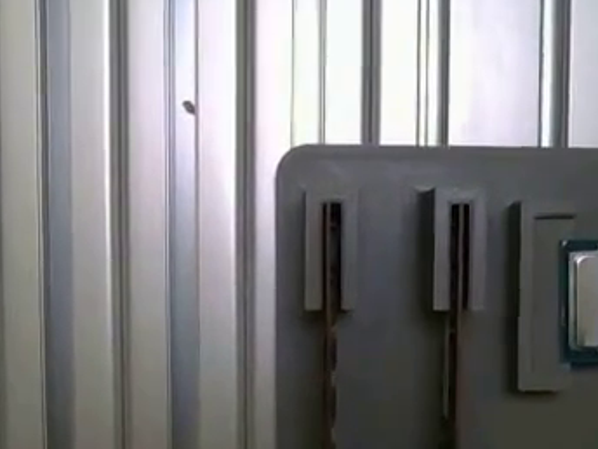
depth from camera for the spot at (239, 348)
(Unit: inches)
About 8.6 inches
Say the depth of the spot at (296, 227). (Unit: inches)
About 8.4 inches
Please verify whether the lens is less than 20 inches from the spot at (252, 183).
Yes
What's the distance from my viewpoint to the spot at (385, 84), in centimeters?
About 22.2 centimeters
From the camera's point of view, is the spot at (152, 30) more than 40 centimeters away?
No
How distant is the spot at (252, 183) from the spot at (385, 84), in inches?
About 2.1 inches
